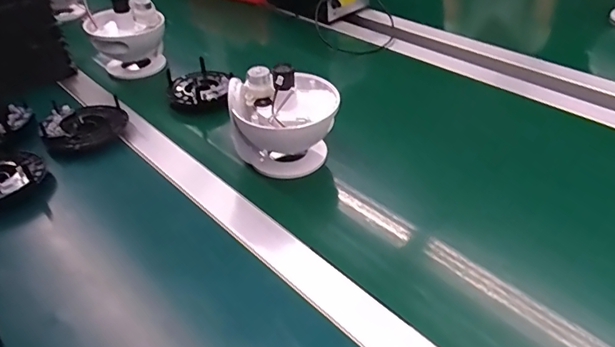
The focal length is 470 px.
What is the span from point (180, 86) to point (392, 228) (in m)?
0.39

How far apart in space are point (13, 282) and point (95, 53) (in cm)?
58.5

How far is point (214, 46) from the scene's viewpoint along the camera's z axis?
40.06 inches

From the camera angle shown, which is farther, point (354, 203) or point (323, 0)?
point (323, 0)

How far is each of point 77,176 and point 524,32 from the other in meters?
1.57

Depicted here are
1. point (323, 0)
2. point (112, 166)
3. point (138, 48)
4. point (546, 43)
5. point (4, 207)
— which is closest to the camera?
point (4, 207)

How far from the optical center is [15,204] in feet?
1.66

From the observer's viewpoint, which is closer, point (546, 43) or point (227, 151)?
point (227, 151)

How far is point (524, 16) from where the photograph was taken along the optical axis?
1608mm

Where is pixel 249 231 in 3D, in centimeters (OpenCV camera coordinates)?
(-7.2, 7.1, 57.8)

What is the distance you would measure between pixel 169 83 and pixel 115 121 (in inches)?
4.25

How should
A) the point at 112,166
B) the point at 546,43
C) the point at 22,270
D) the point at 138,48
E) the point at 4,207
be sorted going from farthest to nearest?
the point at 546,43 > the point at 138,48 > the point at 112,166 > the point at 4,207 > the point at 22,270

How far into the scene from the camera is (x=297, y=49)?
1.00m

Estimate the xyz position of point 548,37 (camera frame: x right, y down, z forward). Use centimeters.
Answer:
(80.1, -45.0, 156.1)

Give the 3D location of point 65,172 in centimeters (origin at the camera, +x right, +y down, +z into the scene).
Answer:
(-28.5, -0.1, 55.5)

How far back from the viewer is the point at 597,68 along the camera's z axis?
2.986 ft

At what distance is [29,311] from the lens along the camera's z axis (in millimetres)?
402

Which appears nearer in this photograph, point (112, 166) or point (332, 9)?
point (112, 166)

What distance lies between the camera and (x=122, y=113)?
605 mm

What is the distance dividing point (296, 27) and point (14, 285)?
0.73 meters

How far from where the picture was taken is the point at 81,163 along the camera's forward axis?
1.852 ft

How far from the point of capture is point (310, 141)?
1.676 ft

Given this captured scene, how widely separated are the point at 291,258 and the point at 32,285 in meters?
0.29
